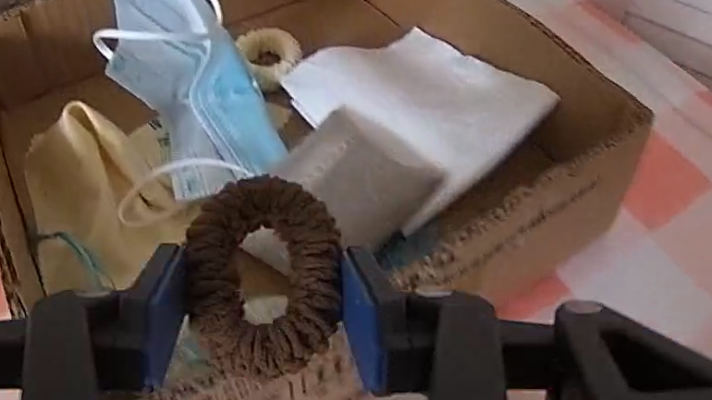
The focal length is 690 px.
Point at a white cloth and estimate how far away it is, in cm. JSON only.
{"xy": [460, 113], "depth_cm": 32.4}
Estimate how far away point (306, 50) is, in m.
0.407
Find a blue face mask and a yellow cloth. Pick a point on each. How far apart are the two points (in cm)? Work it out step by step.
Blue face mask: pixel (178, 58), depth ~ 31.5 cm
Yellow cloth: pixel (85, 163), depth ~ 30.3 cm
Difference in the image plane ~ 6.3 cm
Depth difference = 31.5 - 30.3 = 1.2 cm
Distance = sqrt(difference in the image plane**2 + depth difference**2) = sqrt(6.3**2 + 1.2**2) = 6.4 cm
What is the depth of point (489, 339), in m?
0.086
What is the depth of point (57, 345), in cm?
8.4
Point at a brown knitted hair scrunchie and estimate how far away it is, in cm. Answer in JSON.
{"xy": [254, 350], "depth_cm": 13.9}
